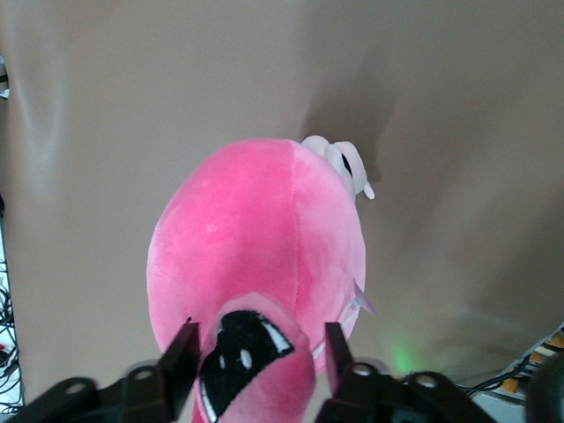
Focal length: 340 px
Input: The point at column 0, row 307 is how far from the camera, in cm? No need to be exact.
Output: 85 centimeters from the camera.
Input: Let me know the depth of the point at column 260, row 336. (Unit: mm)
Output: I'd say 130 millimeters.
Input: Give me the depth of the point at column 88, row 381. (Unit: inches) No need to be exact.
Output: Approximately 4 inches.
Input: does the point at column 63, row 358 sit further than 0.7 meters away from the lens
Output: Yes
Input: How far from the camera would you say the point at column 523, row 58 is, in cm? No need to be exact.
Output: Roughly 48 centimeters.
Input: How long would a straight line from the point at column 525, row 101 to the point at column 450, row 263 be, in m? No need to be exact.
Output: ~0.32 meters
